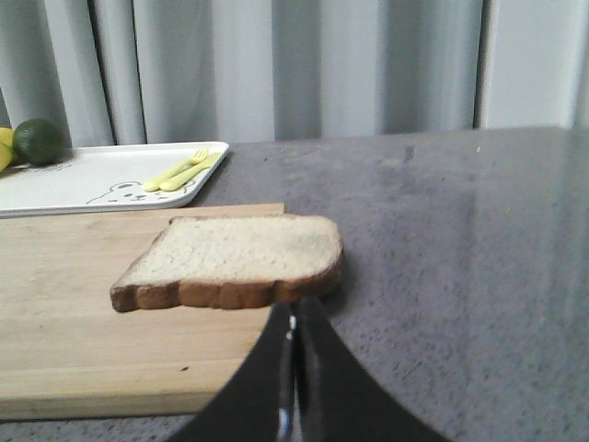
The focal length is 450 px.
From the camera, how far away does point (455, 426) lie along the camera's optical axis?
0.203 metres

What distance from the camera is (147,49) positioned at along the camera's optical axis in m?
0.717

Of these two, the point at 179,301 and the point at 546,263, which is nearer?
the point at 179,301

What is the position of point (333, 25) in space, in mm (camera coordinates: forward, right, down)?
(728, 67, -296)

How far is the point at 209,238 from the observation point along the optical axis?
33.1 centimetres

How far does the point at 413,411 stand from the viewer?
0.697 feet

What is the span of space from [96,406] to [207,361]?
0.181 ft

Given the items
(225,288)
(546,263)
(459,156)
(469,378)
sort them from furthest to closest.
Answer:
(459,156) → (546,263) → (225,288) → (469,378)

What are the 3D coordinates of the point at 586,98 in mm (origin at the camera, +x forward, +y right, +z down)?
(680, 439, -167)

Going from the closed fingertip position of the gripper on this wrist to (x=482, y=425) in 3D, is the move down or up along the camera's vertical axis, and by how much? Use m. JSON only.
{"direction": "down", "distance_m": 0.063}

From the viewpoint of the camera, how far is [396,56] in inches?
28.61

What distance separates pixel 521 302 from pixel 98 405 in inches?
9.76

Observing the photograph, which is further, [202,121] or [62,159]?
[202,121]

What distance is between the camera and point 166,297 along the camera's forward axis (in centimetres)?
27.5

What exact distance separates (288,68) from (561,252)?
52.6 centimetres

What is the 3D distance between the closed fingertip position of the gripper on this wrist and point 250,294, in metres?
0.155

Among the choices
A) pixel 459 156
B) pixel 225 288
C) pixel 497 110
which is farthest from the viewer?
pixel 497 110

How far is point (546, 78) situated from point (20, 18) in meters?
0.829

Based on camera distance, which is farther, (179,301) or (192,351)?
(179,301)

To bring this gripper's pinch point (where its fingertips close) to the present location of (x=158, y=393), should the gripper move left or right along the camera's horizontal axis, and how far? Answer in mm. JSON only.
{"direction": "left", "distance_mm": 66}

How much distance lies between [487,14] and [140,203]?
0.571 metres

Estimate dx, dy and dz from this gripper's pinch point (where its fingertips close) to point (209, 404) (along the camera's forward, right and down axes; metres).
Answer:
(-0.046, -0.016, -0.002)

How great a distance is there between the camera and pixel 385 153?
641 millimetres

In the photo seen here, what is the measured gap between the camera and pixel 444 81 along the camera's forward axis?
2.397 ft

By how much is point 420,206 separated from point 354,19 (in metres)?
0.397

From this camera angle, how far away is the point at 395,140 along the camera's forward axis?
70.8 cm

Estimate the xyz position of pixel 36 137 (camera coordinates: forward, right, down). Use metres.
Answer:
(0.650, -0.363, -0.103)
